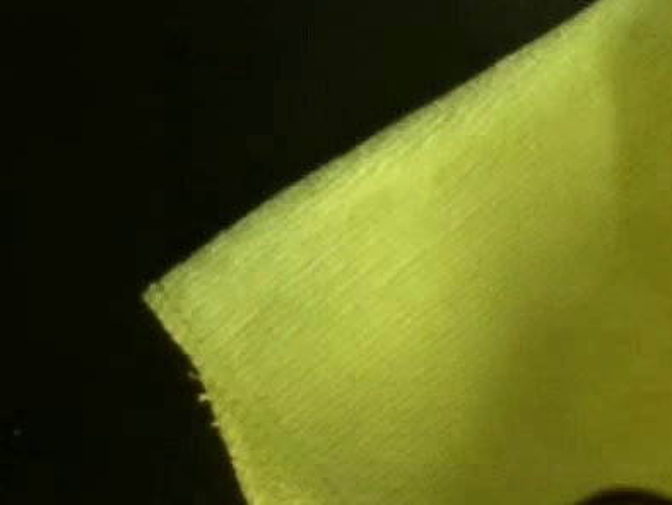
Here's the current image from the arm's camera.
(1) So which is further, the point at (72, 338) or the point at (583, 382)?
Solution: point at (72, 338)
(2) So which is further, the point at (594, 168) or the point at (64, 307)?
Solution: point at (64, 307)
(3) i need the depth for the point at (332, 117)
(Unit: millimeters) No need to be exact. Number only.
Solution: 245
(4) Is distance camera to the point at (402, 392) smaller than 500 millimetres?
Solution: yep
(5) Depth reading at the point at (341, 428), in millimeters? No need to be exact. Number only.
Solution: 232
